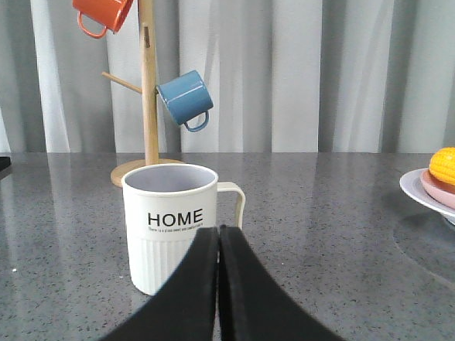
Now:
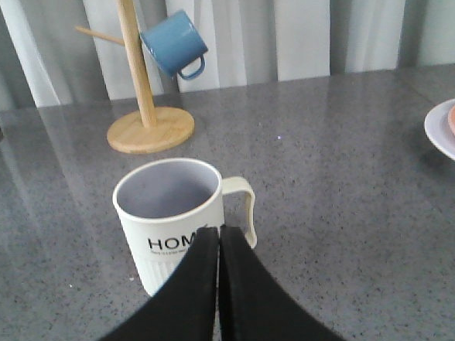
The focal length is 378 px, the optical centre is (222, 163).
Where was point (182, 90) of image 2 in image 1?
[183, 151]
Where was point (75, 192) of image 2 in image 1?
[75, 212]
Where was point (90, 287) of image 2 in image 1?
[80, 280]
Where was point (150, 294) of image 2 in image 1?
[139, 289]
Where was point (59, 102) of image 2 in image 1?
[69, 150]
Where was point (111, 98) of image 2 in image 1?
[118, 151]
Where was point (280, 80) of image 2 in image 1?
[273, 151]
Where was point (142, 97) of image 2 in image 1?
[149, 141]
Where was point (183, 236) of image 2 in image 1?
[180, 214]
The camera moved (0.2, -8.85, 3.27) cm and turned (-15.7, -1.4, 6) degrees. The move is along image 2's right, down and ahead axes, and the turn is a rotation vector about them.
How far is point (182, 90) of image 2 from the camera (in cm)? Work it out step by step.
Same point in image 1: (183, 151)
Lens distortion: small
With the camera's turn undone = (183, 151) rotated by (15.7, 1.4, -6) degrees = (184, 48)
Disparity in y = 48 - 90 = -42 px
Pixels from centre = 48 - 163 = -115 px
Depth = (focal length · move down - pixels from centre · move ahead) / disparity = (378 · (-8.85) - (-115) · 3.27) / (-42) = (-3345.3 - (-376.05)) / (-42) = -2969.25 / (-42) = 70.7 cm
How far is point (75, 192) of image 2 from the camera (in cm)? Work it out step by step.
Same point in image 1: (75, 212)
Lens distortion: small
With the camera's turn undone = (75, 212) rotated by (15.7, 1.4, -6) degrees = (86, 123)
Disparity in y = 123 - 192 = -69 px
Pixels from centre = 123 - 163 = -40 px
Depth = (focal length · move down - pixels from centre · move ahead) / disparity = (378 · (-8.85) - (-40) · 3.27) / (-69) = (-3345.3 - (-130.8)) / (-69) = -3214.5 / (-69) = 46.6 cm
